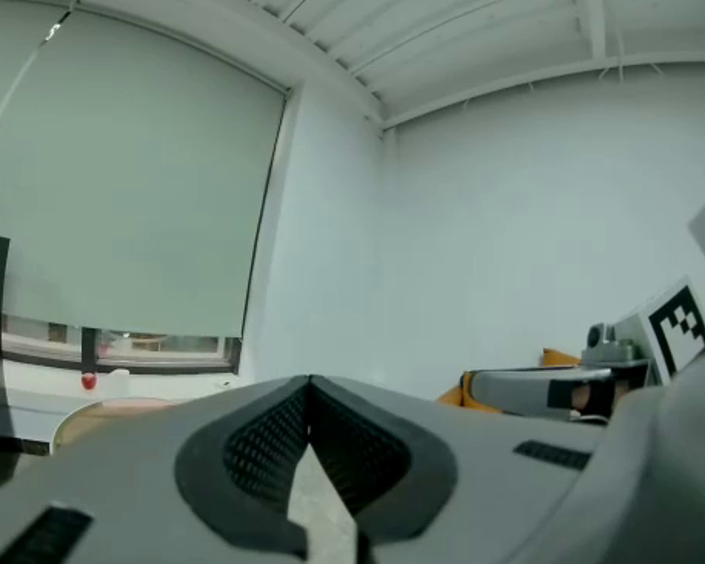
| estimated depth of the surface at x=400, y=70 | 1.54m. |
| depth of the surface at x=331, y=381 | 0.11m. |
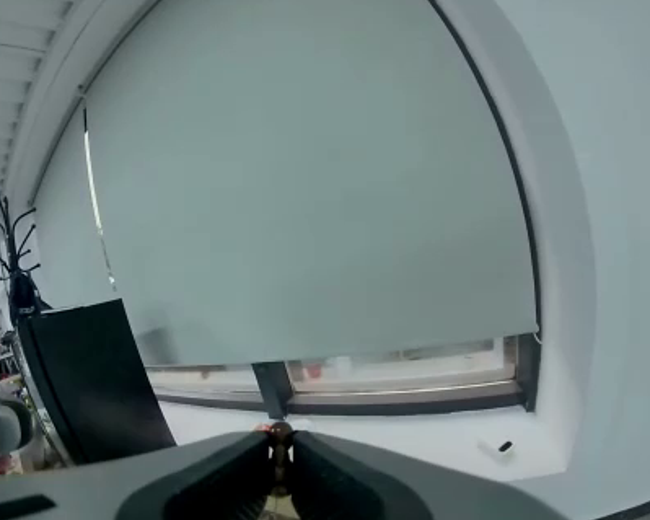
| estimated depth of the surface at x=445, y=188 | 0.60m. |
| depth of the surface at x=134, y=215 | 0.97m. |
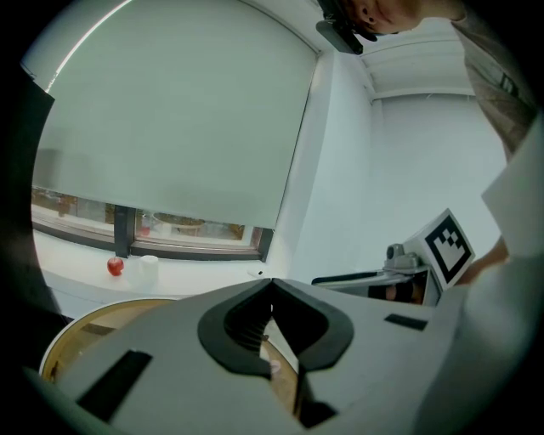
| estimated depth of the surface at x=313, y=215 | 0.77m. |
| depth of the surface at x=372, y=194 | 1.26m. |
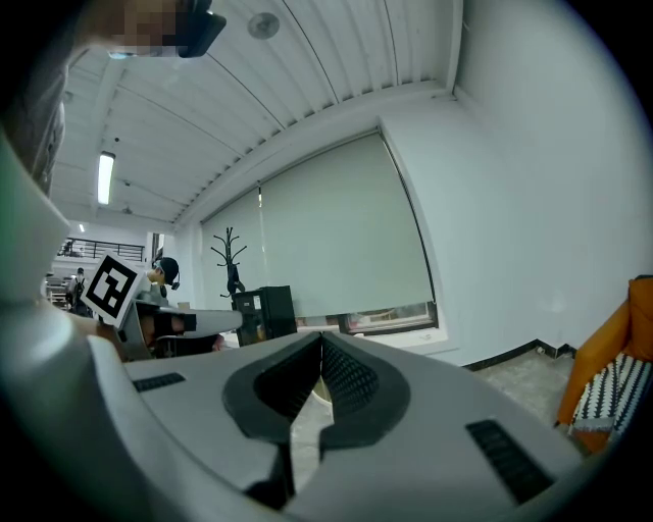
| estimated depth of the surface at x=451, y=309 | 0.95m. |
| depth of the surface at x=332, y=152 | 1.66m. |
